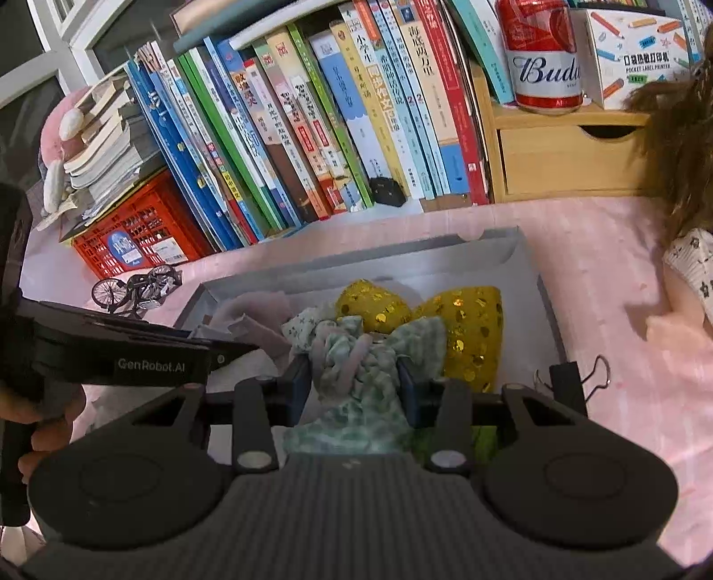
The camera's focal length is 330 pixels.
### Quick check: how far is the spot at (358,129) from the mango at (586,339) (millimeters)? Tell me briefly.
I don't see a mango.

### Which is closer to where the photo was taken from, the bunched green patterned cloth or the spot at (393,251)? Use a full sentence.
Comparing the bunched green patterned cloth and the spot at (393,251), the smaller distance from the camera belongs to the bunched green patterned cloth.

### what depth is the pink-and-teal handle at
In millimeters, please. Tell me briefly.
I don't see any pink-and-teal handle in this image.

